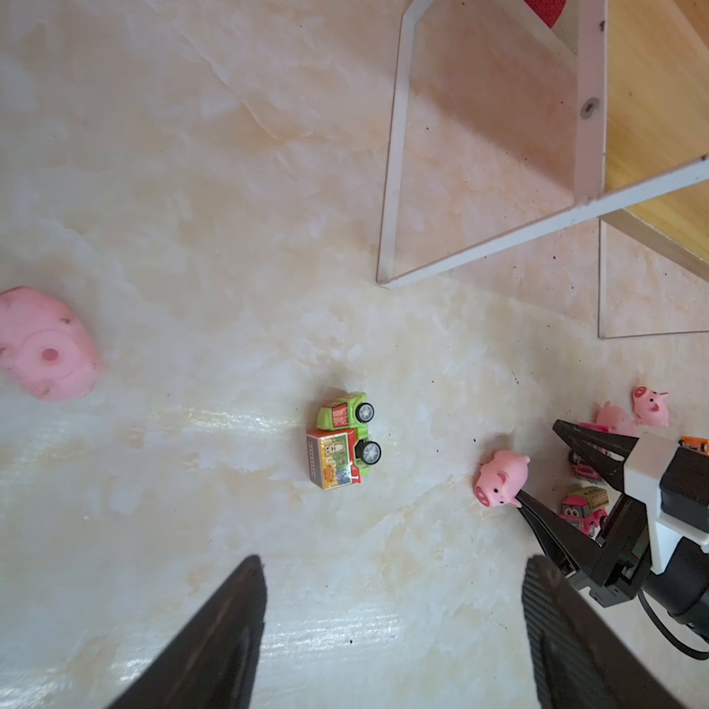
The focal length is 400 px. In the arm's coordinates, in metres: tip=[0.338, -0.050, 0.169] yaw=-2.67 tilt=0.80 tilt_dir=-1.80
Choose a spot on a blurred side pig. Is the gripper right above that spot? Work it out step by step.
Blurred side pig: at (39, 344)
Going straight down, the gripper lands at: (244, 469)
Error right in the picture ≈ -0.088 m
Error up in the picture ≈ 0.058 m
Picture right, in the arm's axes = (cos(yaw), sin(yaw)) = (cos(-2.67), sin(-2.67)) = (-0.891, -0.454)
Picture up, in the arm's axes = (-sin(yaw), cos(yaw)) = (0.454, -0.891)
Move = error right × picture right + error up × picture up = -0.088 × (-0.891, -0.454) + 0.058 × (0.454, -0.891) = (0.105, -0.012) m
Target = tip + move = (0.338, -0.050) + (0.105, -0.012) = (0.443, -0.062) m
Length of the move = √(0.105² + (-0.012)²) = 0.106 m
Lined up (within 0.02 m)? 0.106 ≥ 0.02, so no
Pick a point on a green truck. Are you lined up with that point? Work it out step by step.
Green truck: at (345, 447)
Going straight down, the gripper lands at: (244, 469)
Error right in the picture ≈ 0.050 m
Error up in the picture ≈ 0.010 m
Picture right, in the arm's axes = (cos(yaw), sin(yaw)) = (cos(-2.67), sin(-2.67)) = (-0.891, -0.454)
Picture up, in the arm's axes = (-sin(yaw), cos(yaw)) = (0.454, -0.891)
Move = error right × picture right + error up × picture up = 0.050 × (-0.891, -0.454) + 0.010 × (0.454, -0.891) = (-0.040, -0.032) m
Target = tip + move = (0.338, -0.050) + (-0.040, -0.032) = (0.298, -0.082) m
Length of the move = √((-0.040)² + (-0.032)²) = 0.051 m
Lined up (within 0.02 m)? 0.051 ≥ 0.02, so no
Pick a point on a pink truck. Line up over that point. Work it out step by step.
Pink truck: at (584, 510)
Going straight down, the gripper lands at: (244, 469)
Error right in the picture ≈ 0.292 m
Error up in the picture ≈ -0.059 m
Picture right, in the arm's axes = (cos(yaw), sin(yaw)) = (cos(-2.67), sin(-2.67)) = (-0.891, -0.454)
Picture up, in the arm's axes = (-sin(yaw), cos(yaw)) = (0.454, -0.891)
Move = error right × picture right + error up × picture up = 0.292 × (-0.891, -0.454) + (-0.059) × (0.454, -0.891) = (-0.287, -0.080) m
Target = tip + move = (0.338, -0.050) + (-0.287, -0.080) = (0.051, -0.130) m
Length of the move = √((-0.287)² + (-0.080)²) = 0.298 m
Already lined up (within 0.02 m)? 0.298 ≥ 0.02, so no
